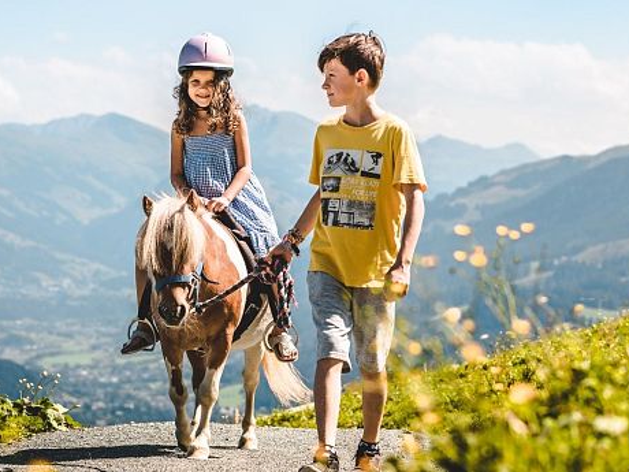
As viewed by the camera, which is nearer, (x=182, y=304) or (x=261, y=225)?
(x=182, y=304)

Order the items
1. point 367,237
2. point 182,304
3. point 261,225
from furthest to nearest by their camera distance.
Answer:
point 261,225, point 182,304, point 367,237

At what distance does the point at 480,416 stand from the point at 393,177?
8.28ft

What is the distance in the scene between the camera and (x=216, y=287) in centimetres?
921

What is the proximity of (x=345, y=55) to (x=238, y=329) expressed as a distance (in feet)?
10.7

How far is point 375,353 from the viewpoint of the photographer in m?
7.25

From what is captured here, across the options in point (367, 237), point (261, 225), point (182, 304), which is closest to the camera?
point (367, 237)

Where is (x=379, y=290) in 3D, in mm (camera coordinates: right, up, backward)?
(415, -351, -7275)

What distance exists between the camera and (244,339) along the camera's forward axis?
10.1 metres

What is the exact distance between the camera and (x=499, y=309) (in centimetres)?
588

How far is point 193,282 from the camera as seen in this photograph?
28.9ft

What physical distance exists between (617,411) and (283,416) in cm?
1183

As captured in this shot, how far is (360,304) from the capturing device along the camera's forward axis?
7.30 m

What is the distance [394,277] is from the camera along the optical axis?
22.6 ft

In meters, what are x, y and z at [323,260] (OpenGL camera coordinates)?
(0.06, -0.16, -7.35)

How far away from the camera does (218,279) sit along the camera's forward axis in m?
9.27

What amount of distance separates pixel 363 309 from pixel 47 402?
6259 millimetres

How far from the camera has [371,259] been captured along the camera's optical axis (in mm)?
7209

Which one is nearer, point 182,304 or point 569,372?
point 569,372

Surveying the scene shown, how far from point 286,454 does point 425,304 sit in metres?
4.47

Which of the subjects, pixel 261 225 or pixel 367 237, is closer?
pixel 367 237

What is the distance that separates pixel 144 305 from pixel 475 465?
5410mm

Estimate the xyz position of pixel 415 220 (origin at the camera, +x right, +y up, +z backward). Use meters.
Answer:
(0.63, 0.09, -7.11)
